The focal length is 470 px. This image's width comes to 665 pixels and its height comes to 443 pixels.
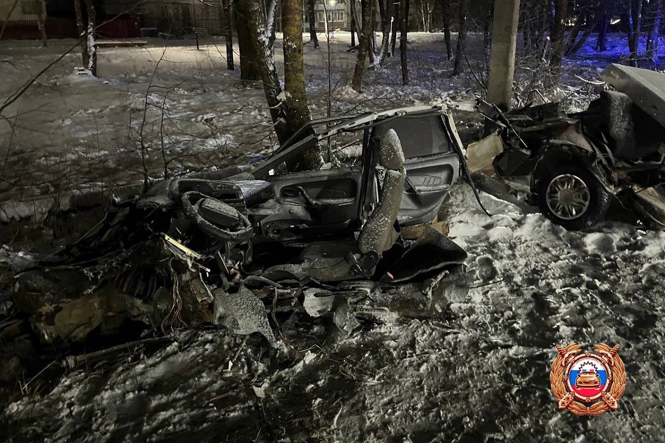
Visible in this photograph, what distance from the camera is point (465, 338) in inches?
142

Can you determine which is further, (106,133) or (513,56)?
(106,133)

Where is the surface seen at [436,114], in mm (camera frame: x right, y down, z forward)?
(1046, -1074, 4688)

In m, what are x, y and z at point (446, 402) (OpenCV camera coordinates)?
(0.74, 1.17, 3.04)

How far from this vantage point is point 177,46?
82.7ft

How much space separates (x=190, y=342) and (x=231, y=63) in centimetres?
1591

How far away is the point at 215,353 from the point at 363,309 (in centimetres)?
119

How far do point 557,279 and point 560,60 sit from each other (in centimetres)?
1044

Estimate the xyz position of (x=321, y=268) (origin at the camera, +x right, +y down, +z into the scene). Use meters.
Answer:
(-0.09, 0.38, 3.77)

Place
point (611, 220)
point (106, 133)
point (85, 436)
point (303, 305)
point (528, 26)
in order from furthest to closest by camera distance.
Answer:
point (528, 26) → point (106, 133) → point (611, 220) → point (303, 305) → point (85, 436)

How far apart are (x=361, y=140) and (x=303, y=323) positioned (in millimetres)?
3764

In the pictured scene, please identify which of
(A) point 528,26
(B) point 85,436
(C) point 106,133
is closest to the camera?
(B) point 85,436

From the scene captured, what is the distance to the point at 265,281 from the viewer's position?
3480 millimetres

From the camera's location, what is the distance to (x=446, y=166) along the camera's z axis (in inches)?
190

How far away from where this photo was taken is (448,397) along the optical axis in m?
3.07

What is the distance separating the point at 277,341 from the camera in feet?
11.9

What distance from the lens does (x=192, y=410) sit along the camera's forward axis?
10.0 ft

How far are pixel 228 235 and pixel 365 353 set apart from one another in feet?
4.44

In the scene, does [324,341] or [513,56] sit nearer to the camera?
[324,341]

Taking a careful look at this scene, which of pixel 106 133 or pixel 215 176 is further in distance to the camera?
pixel 106 133

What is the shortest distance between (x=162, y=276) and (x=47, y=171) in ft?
19.1

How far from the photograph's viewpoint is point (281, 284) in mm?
3543

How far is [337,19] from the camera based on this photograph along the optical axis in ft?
160
